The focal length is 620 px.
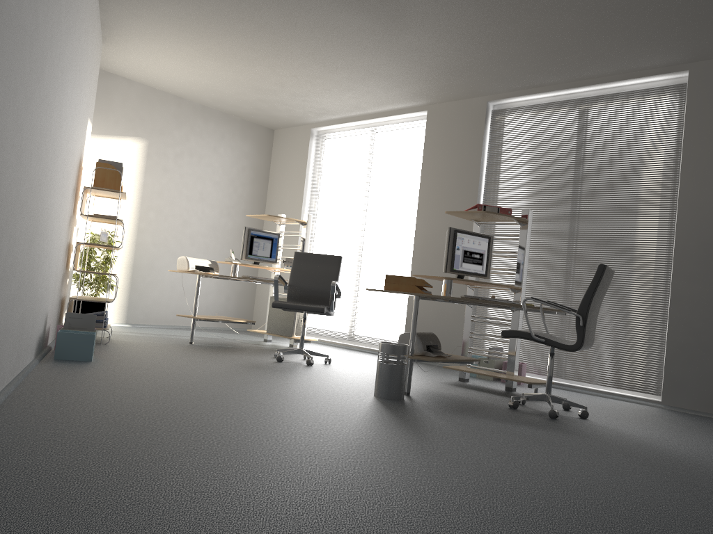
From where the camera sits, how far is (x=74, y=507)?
1.71 m

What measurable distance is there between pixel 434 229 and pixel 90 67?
3826 mm

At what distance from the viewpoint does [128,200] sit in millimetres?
7547

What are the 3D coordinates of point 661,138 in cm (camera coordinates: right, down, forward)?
(273, -115, 553)

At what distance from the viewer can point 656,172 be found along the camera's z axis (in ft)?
18.1

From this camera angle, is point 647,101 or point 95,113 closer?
point 647,101

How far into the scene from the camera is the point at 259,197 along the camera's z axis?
29.6 ft

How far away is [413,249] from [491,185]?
116cm

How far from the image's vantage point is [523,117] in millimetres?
6479

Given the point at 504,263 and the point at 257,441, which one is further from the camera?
the point at 504,263

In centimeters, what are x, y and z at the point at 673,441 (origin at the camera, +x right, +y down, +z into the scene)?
(191, 105, 372)

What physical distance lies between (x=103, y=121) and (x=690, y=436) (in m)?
6.72

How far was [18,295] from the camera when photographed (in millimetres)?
3127

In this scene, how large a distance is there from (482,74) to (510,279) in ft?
6.87

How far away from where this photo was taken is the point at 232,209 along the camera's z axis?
8.68 meters

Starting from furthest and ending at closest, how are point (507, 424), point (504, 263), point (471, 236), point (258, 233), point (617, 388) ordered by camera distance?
point (258, 233) > point (504, 263) > point (617, 388) > point (471, 236) > point (507, 424)

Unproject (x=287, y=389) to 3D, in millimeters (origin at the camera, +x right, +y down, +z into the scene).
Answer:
(-454, 814, 4090)

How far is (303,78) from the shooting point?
268 inches

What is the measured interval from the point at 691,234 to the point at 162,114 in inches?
241

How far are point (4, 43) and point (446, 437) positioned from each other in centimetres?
255

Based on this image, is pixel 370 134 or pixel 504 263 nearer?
pixel 504 263

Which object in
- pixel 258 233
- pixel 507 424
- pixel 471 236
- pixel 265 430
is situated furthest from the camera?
pixel 258 233

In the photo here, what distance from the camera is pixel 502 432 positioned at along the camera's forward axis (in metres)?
3.43
